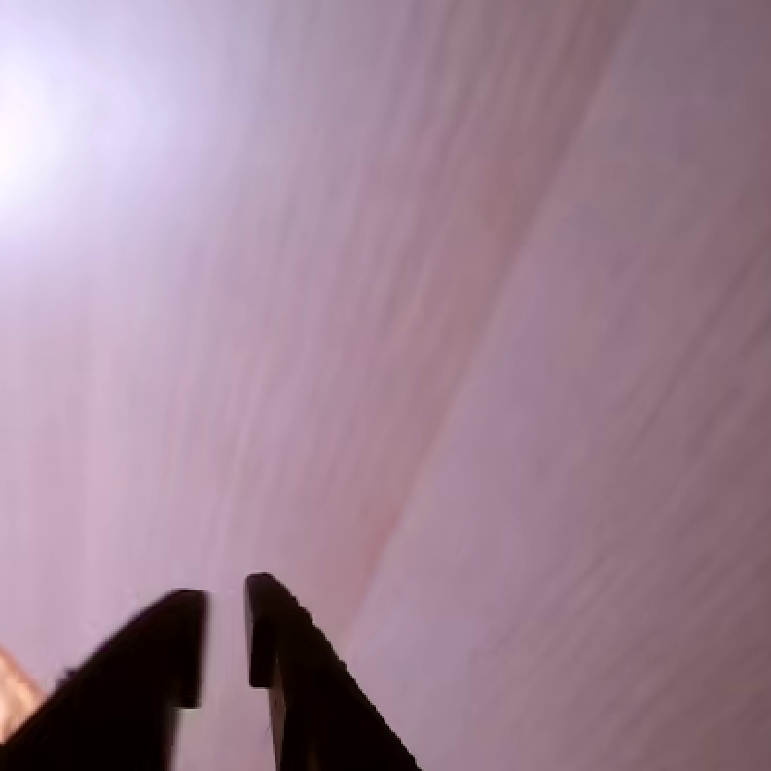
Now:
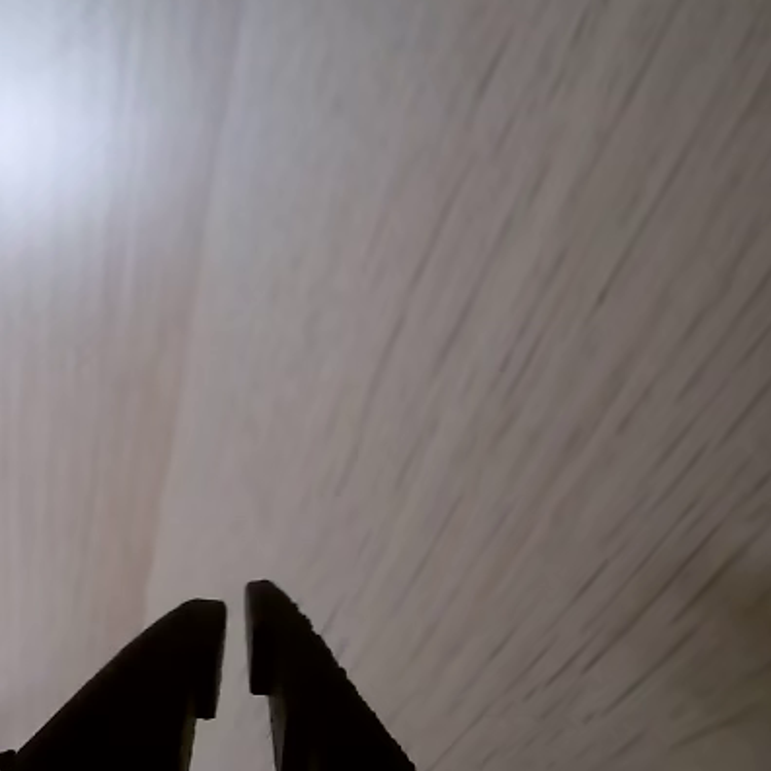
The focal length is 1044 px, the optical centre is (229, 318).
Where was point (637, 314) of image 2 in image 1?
out of view
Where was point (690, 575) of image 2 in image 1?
out of view
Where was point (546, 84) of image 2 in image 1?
out of view
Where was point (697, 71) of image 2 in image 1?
out of view
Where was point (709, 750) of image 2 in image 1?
out of view
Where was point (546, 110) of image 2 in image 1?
out of view
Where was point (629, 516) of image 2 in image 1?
out of view
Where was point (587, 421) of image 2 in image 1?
out of view
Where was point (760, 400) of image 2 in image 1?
out of view
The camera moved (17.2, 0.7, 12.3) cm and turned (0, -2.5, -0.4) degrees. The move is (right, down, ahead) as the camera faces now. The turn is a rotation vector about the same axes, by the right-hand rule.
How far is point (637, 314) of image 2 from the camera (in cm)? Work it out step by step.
Same point in image 1: out of view, so can't triangulate
Estimated depth ≈ 20.1 cm
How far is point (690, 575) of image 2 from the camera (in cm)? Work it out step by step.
Same point in image 1: out of view, so can't triangulate
Estimated depth ≈ 21.2 cm
